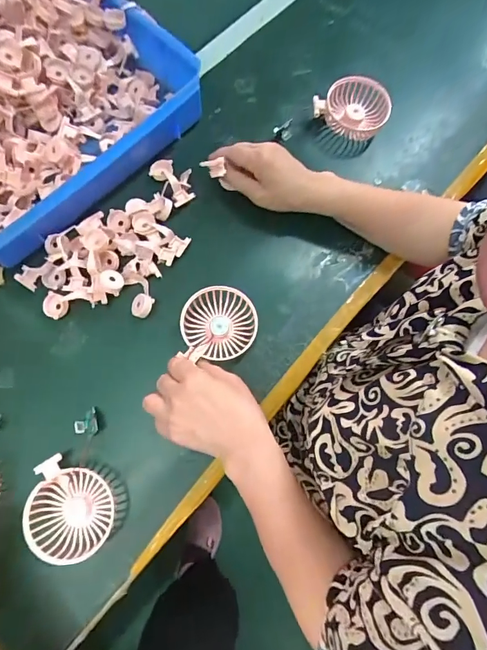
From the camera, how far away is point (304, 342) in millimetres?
498

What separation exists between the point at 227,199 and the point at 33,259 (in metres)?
0.258

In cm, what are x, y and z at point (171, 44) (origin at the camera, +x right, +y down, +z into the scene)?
(-9.4, -36.6, 52.0)

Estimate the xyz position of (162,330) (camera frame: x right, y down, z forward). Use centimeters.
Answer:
(-11.0, 0.7, 53.7)

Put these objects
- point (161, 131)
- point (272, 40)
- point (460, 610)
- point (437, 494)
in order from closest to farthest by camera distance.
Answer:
point (460, 610) → point (437, 494) → point (161, 131) → point (272, 40)

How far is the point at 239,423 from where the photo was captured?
37.7 centimetres

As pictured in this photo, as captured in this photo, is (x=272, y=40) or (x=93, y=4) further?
(x=272, y=40)

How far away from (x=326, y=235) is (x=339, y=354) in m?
0.174

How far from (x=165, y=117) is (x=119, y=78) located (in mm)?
136

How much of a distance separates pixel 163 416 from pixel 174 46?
47.2 cm

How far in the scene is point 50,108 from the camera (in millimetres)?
504

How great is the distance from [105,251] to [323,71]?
0.441 meters

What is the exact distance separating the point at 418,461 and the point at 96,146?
1.762 feet

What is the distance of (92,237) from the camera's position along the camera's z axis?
1.581 feet

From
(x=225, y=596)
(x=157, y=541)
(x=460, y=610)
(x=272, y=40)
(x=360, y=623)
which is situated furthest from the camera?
(x=225, y=596)

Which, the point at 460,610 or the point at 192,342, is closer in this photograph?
the point at 460,610

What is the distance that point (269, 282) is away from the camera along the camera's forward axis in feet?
1.700

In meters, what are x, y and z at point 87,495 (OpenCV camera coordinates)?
(-0.172, 0.188, 0.438)

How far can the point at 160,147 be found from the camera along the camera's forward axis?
0.540m

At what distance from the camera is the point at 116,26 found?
1.749ft

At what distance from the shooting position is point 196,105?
0.516 m

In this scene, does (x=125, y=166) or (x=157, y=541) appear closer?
(x=157, y=541)

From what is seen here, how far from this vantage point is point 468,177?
56.1 cm
